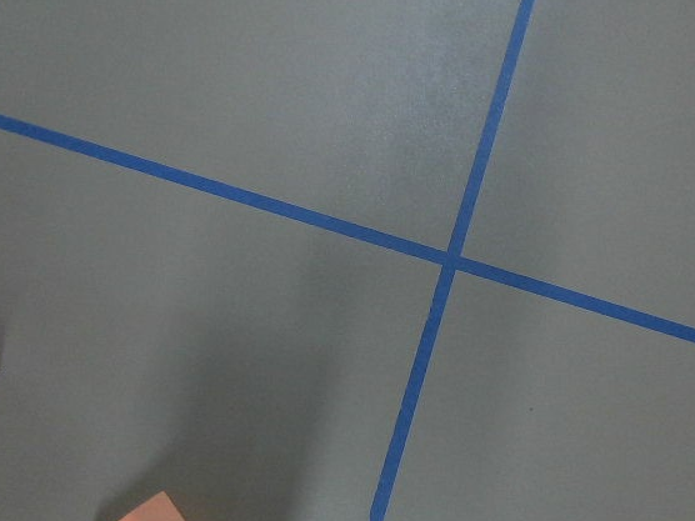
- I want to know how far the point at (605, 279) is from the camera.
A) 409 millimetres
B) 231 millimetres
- A) 409 millimetres
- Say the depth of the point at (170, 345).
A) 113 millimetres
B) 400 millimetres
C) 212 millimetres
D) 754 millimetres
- B) 400 millimetres
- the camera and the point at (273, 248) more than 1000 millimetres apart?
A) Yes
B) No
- B) No
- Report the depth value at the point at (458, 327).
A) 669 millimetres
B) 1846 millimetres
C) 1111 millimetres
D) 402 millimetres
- D) 402 millimetres
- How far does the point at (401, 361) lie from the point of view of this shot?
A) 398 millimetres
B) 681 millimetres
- A) 398 millimetres
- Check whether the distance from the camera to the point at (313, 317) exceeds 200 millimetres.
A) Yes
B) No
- A) Yes
